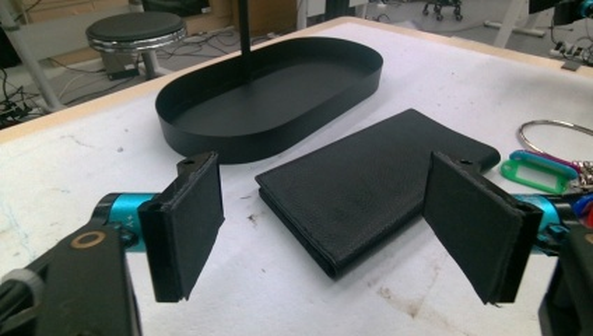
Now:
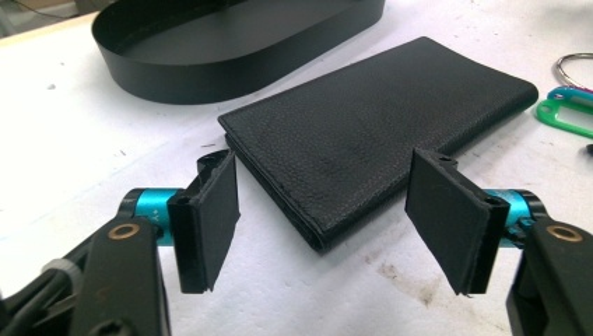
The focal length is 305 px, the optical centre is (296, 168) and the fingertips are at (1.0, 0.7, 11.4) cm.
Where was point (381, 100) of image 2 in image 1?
[377, 162]
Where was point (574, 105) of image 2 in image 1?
[529, 164]
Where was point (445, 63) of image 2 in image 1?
[428, 132]
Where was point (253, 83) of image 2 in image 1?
[278, 147]
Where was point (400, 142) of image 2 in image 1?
[391, 196]
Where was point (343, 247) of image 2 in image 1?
[350, 275]
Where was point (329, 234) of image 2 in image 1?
[341, 264]
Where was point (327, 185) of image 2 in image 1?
[338, 229]
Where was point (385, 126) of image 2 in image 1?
[380, 184]
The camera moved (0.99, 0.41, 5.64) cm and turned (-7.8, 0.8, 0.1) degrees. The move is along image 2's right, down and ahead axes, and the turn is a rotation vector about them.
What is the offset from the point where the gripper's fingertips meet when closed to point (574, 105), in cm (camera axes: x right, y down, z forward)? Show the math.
Match in image 1: (529, 164)
Lens distortion: small
Corrected for the turn = (529, 164) rotated by (7.8, -0.8, -0.1) degrees = (525, 122)
Disparity in x = 525 − 574 = -49 px
Pixels from centre = 525 − 296 = 229 px
Depth = (focal length × move right − pixels from centre × move ahead) / disparity = (305 × 0.99 − 229 × 5.64) / (-49) = (301.95 − 1291.56) / (-49) = -989.61 / (-49) = 20.2 cm
Right of the camera ≈ 18.6 cm
Down from the camera ≈ -4.2 cm
From the fingertips = (right, down, depth) − fingertips = (18.6, -4.2, 20.2) − (1.0, 0.7, 11.4) = (17.6, -4.9, 8.8) cm
Would closing now pinch that exact spot? no
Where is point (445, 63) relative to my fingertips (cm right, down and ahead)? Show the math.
Match in image 1: (428, 132)
Lens distortion: small
Corrected for the turn = (428, 132) rotated by (7.8, -0.8, -0.1) degrees = (426, 89)
Disparity in y = 89 − 63 = 26 px
Pixels from centre = 89 − 168 = -79 px
Depth = (focal length × move down − pixels from centre × move ahead) / disparity = (305 × 0.41 − (-79) × 5.64) / 26 = (125.05 − (-445.56)) / 26 = 570.61 / 26 = 21.9 cm
Right of the camera = (x − centre x) × depth / focal length = (445 − 296) × 21.9 / 305 = 10.7 cm
Down from the camera = (y − centre y) × depth / focal length = (63 − 168) × 21.9 / 305 = -7.5 cm
From the fingertips = (right, down, depth) − fingertips = (10.7, -7.5, 21.9) − (1.0, 0.7, 11.4) = (9.7, -8.2, 10.5) cm
Would closing now pinch that exact spot? no
